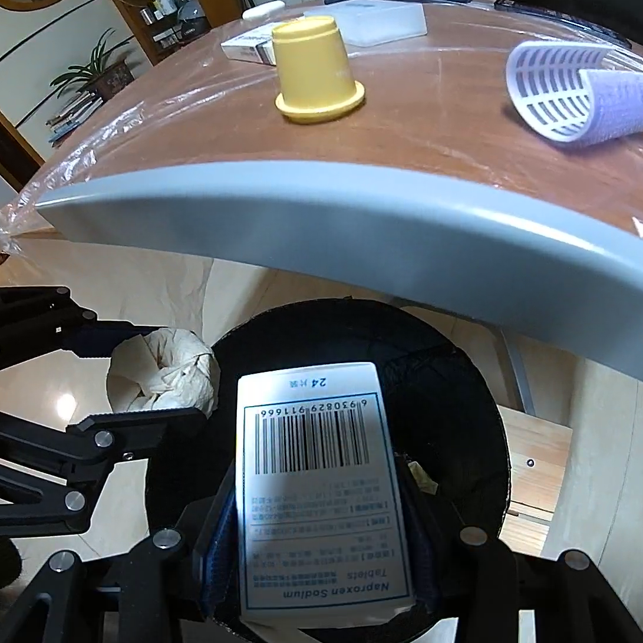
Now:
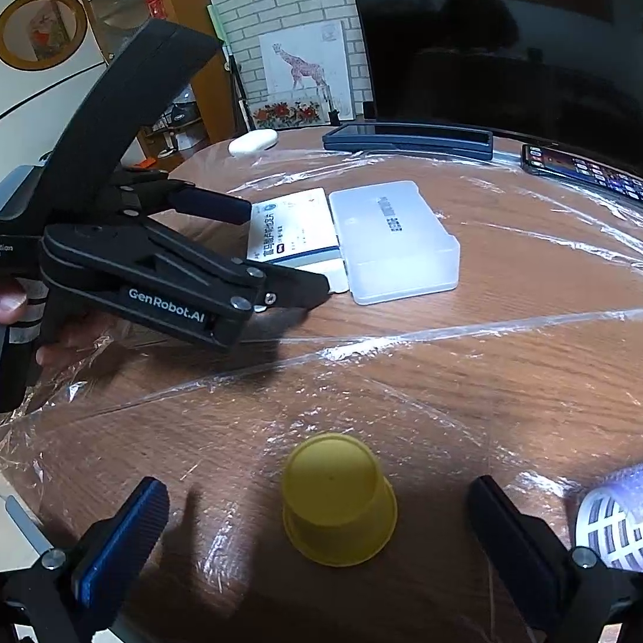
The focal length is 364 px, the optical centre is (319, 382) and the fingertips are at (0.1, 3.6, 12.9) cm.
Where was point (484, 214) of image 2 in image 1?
[449, 19]
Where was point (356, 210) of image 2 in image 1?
[343, 11]
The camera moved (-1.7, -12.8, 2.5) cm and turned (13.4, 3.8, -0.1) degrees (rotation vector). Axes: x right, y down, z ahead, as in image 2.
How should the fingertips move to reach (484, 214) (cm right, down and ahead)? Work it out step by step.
Same point in image 1: (449, 19)
Lens distortion: too large to triangulate
Estimated depth ≈ 19.9 cm
Right of the camera ≈ 10.6 cm
Down from the camera ≈ -10.9 cm
From the fingertips = (right, down, depth) − fingertips = (10.6, -10.9, 19.9) − (0.1, 3.6, 12.9) = (10.5, -14.5, 7.0) cm
Is that point where the fingertips would close? no
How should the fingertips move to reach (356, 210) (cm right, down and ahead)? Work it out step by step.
Same point in image 1: (343, 11)
Lens distortion: too large to triangulate
Estimated depth ≈ 17.8 cm
Right of the camera ≈ 2.0 cm
Down from the camera ≈ -9.2 cm
From the fingertips = (right, down, depth) − fingertips = (2.0, -9.2, 17.8) − (0.1, 3.6, 12.9) = (1.9, -12.8, 4.9) cm
Is that point where the fingertips would close? no
